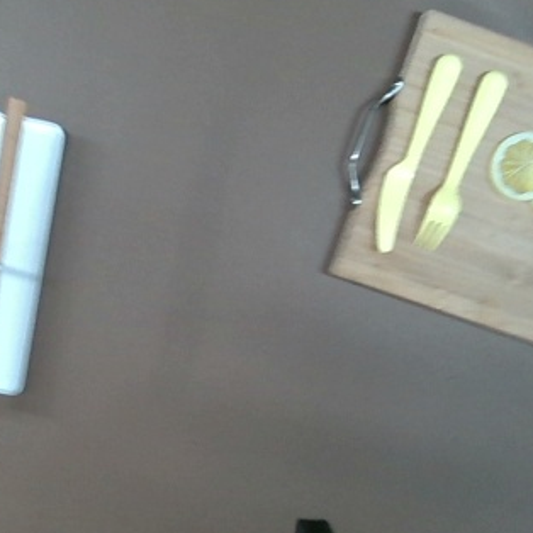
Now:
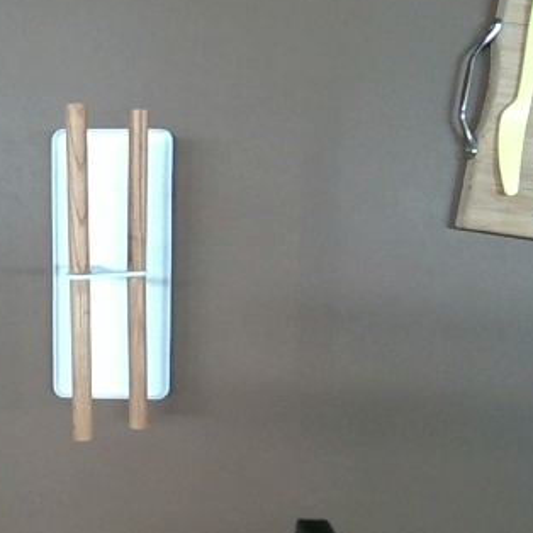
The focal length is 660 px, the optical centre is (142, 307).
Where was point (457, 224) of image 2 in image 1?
[329, 271]
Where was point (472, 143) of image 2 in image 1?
[357, 194]
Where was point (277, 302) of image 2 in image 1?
[143, 317]
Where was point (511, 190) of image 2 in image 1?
[386, 247]
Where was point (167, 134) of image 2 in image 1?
[57, 129]
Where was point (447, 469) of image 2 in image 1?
[282, 507]
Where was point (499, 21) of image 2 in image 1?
[401, 81]
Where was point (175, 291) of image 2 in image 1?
[45, 288]
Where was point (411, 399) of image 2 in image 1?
[259, 434]
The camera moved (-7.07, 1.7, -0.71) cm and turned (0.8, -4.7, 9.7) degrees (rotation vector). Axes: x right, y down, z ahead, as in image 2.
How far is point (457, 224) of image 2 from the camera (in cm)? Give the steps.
Same point in image 1: (329, 271)
Lens distortion: small
With the camera's turn undone = (329, 271) rotated by (-0.8, 4.7, -9.7) degrees = (380, 243)
Parallax in x = 380 - 457 = -77 px
Pixels from centre = 380 - 142 = 238 px
Depth = (focal length * move right - pixels from centre * move ahead) / parallax = (660 * (-7.07) - 238 * (-0.71)) / (-77) = (-4666.2 - (-168.98)) / (-77) = -4497.22 / (-77) = 58.4 cm
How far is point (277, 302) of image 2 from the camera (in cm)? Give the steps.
Same point in image 1: (143, 317)
Lens distortion: small
With the camera's turn undone = (143, 317) rotated by (-0.8, 4.7, -9.7) degrees = (199, 321)
Parallax in x = 199 - 277 = -78 px
Pixels from centre = 199 - 142 = 57 px
Depth = (focal length * move right - pixels from centre * move ahead) / parallax = (660 * (-7.07) - 57 * (-0.71)) / (-78) = (-4666.2 - (-40.47)) / (-78) = -4625.73 / (-78) = 59.3 cm
